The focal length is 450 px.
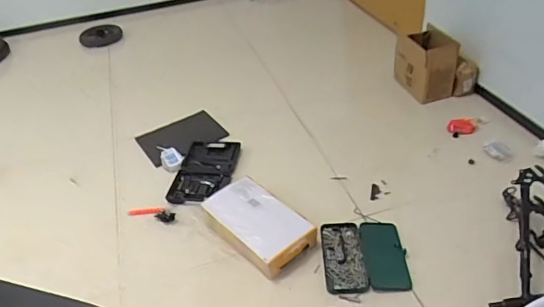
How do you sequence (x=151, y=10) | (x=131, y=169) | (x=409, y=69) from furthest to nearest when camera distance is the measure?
(x=151, y=10)
(x=409, y=69)
(x=131, y=169)

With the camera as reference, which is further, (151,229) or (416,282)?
(151,229)

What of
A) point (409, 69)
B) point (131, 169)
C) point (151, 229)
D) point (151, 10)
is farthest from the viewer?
point (151, 10)

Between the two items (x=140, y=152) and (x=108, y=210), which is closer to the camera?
(x=108, y=210)

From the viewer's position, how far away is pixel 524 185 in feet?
4.310

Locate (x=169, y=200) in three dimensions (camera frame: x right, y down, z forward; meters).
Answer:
(-0.367, 0.168, 1.629)

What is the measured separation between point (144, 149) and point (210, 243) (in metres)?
0.606

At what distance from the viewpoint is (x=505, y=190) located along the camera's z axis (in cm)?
148.8

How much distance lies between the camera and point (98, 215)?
1.596 meters

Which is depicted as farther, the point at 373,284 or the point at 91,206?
the point at 91,206

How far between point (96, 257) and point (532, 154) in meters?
1.541

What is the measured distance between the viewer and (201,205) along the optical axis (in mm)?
1549

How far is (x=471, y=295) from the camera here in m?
1.239

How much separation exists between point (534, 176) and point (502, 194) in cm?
20.0

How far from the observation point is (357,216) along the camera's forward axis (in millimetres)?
1487

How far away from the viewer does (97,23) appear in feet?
8.367

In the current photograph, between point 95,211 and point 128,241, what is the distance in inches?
7.81

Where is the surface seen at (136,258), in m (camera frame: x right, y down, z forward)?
(-0.433, 0.334, 1.448)

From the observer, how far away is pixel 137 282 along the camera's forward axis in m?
1.371

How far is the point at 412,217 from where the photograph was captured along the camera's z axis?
1.489m

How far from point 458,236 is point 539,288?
0.252m

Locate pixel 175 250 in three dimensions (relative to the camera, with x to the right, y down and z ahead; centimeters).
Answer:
(-31.0, 31.2, 145.5)

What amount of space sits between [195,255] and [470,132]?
1.150m
